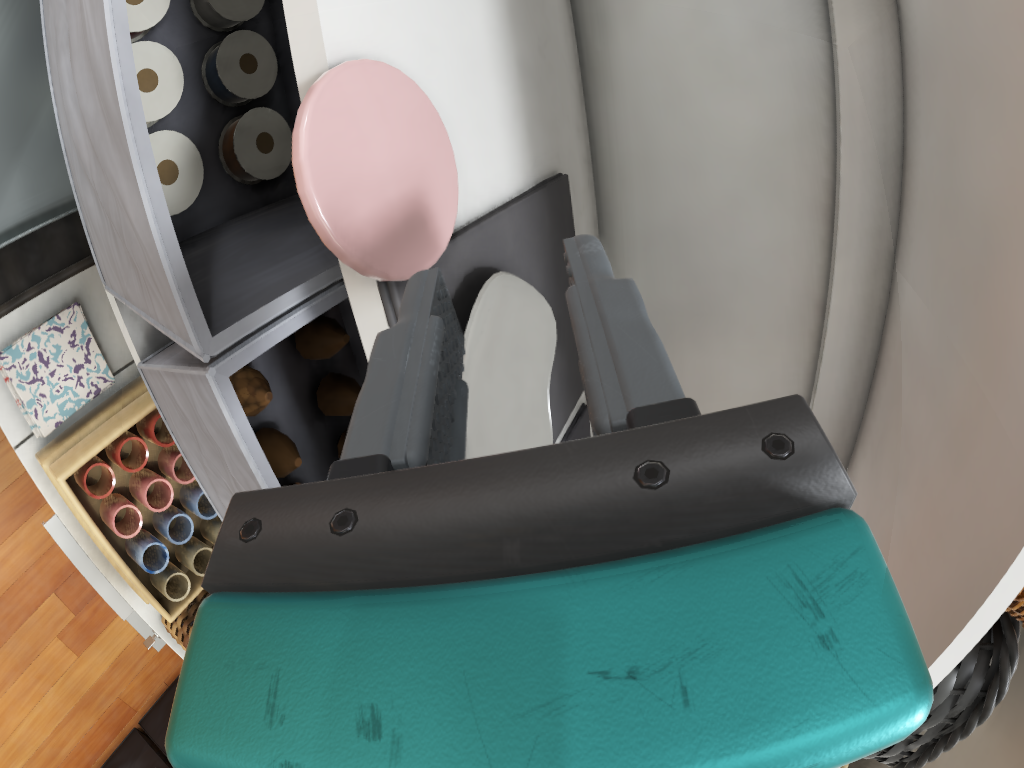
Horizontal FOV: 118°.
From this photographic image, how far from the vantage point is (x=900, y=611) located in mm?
38

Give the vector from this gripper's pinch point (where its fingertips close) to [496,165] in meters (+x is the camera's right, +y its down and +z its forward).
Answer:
(-0.009, -0.105, 0.132)

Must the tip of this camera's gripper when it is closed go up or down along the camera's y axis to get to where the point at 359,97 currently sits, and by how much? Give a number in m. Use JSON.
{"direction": "up", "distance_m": 0.081}

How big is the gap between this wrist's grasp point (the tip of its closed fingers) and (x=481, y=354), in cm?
11.3

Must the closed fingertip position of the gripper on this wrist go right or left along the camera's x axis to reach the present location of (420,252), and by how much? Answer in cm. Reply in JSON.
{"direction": "left", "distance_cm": 3.8}

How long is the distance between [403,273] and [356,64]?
0.09 meters

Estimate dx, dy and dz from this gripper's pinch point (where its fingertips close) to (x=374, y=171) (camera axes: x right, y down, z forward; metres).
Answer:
(-0.052, -0.053, 0.022)

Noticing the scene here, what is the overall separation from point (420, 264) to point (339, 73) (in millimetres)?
86

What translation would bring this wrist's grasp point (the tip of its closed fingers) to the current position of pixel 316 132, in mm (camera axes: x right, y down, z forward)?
(-67, -58, -5)

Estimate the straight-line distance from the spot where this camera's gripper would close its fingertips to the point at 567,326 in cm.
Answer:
25.2

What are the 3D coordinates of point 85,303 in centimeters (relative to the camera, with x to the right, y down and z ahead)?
(-53.5, -10.1, 45.7)

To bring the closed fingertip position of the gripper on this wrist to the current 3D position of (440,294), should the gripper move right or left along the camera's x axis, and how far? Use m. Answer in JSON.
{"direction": "left", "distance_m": 0.020}

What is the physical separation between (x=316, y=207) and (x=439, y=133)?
0.09 m

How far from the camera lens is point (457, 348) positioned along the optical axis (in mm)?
148

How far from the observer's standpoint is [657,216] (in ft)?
1.49

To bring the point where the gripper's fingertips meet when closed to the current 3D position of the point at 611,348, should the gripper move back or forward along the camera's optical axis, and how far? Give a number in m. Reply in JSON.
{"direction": "back", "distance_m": 0.055}

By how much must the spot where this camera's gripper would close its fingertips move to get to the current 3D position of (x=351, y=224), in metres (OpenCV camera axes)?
(-0.057, -0.028, 0.014)

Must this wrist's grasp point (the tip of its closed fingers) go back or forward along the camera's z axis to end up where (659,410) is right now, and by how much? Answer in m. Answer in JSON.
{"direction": "back", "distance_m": 0.071}

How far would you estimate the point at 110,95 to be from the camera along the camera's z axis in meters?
0.16

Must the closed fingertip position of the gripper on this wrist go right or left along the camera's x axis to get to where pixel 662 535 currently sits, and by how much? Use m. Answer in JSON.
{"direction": "right", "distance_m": 0.018}
